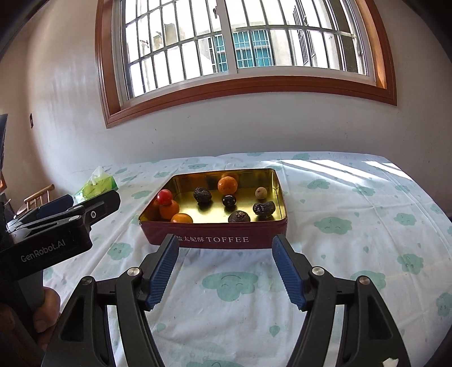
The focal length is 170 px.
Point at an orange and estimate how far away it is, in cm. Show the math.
Location: (228, 185)
Edge pixels: (217, 185), (237, 185)
Apparent span = 237 − 217 = 20 px
Real span ≈ 4.2 cm
Distance = focal length × real span ÷ apparent span = 170 × 4.2 ÷ 20 = 35.7 cm
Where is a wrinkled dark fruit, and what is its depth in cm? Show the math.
Location: (239, 216)
Edge pixels: (229, 216), (249, 215)
Apparent span = √((249 − 229)² + (216 − 215)²) = 20 px
Real span ≈ 3.2 cm
Distance = focal length × real span ÷ apparent span = 170 × 3.2 ÷ 20 = 27.2 cm
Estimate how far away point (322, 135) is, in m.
0.608
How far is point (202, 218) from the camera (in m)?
0.325
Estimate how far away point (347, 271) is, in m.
0.172
